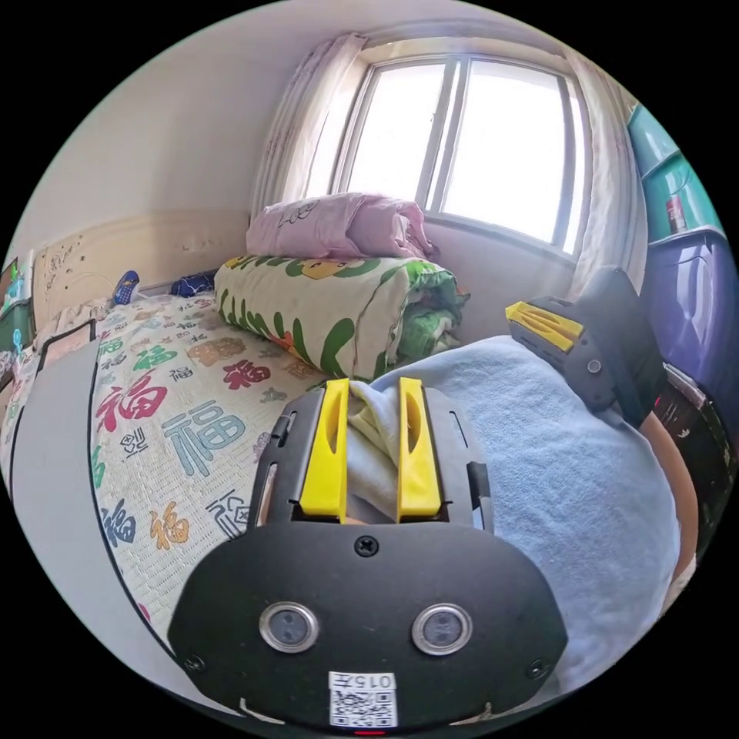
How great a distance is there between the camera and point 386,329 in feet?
1.26

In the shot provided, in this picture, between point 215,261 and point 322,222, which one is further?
point 215,261

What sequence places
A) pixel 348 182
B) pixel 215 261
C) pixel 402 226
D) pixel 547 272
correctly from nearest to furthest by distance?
1. pixel 402 226
2. pixel 547 272
3. pixel 348 182
4. pixel 215 261

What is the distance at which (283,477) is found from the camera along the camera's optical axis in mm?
67

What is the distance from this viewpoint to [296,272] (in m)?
0.50

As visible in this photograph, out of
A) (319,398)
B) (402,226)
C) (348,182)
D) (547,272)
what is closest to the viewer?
(319,398)

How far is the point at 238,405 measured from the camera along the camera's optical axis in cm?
39.0

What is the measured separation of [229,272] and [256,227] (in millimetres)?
242

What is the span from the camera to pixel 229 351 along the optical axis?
22.15 inches

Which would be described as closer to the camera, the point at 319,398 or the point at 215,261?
the point at 319,398

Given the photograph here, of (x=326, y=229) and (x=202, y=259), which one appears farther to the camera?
(x=202, y=259)

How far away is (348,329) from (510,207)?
101.3cm

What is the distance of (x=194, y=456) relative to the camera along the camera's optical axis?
263 millimetres

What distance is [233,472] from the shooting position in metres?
0.27

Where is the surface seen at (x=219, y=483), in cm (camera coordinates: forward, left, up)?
(24.4, 22.4, -15.6)

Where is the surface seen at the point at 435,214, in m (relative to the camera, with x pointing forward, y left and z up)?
(0.771, -0.269, 0.712)

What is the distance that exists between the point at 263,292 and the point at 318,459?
605 millimetres

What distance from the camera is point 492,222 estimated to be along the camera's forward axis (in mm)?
768

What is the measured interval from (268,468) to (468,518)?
0.233ft

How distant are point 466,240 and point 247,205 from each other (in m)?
1.80

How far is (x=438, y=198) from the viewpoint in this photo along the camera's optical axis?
2.716 feet

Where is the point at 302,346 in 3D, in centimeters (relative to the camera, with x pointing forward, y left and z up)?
(47.6, 16.3, 7.0)

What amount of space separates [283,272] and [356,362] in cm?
35.7
